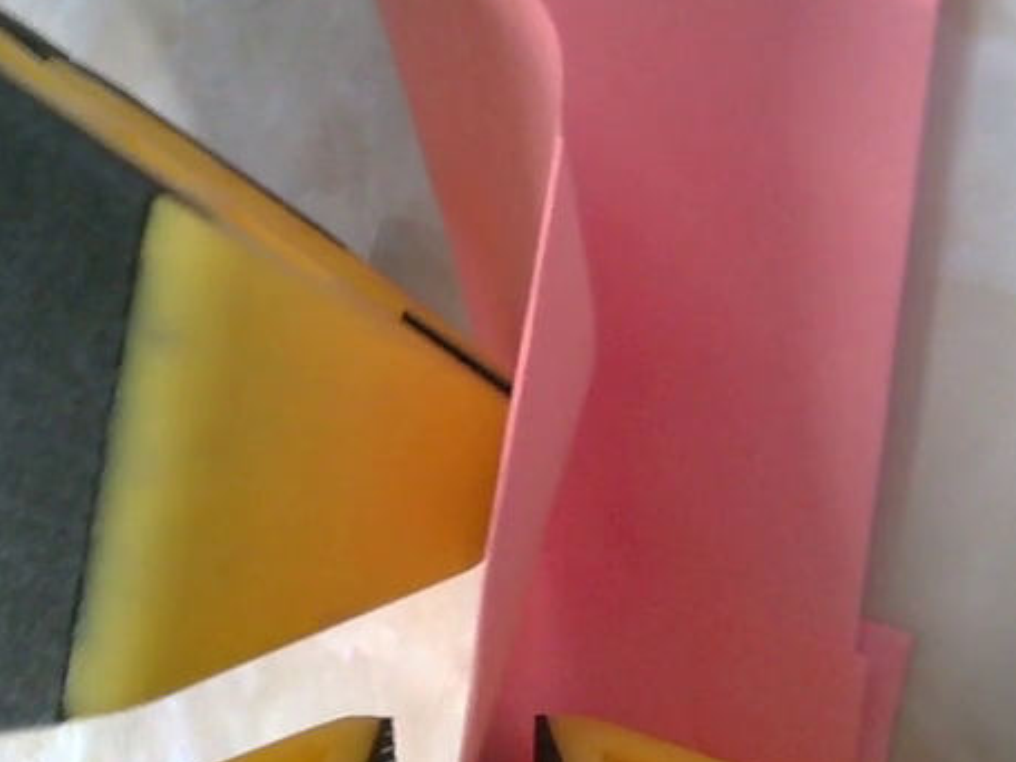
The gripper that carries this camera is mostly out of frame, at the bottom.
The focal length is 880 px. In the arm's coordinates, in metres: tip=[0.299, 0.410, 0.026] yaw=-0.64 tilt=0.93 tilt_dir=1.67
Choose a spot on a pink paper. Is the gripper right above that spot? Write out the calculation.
Pink paper: pixel (736, 34)
Where the gripper would land: (468, 759)
Error right in the picture ≈ 0.030 m
Error up in the picture ≈ 0.077 m
Picture right, in the arm's axes = (cos(yaw), sin(yaw)) = (cos(-0.64), sin(-0.64)) = (0.802, -0.597)
Picture up, in the arm's axes = (-sin(yaw), cos(yaw)) = (0.597, 0.802)
Move = error right * picture right + error up * picture up = 0.030 * (0.802, -0.597) + 0.077 * (0.597, 0.802) = (0.070, 0.044) m
New position = tip + move = (0.299, 0.410) + (0.070, 0.044) = (0.369, 0.454) m
Length of the move = sqrt(0.070^2 + 0.044^2) = 0.083 m
Lined up (within 0.02 m)? 0.083 >= 0.02, so no
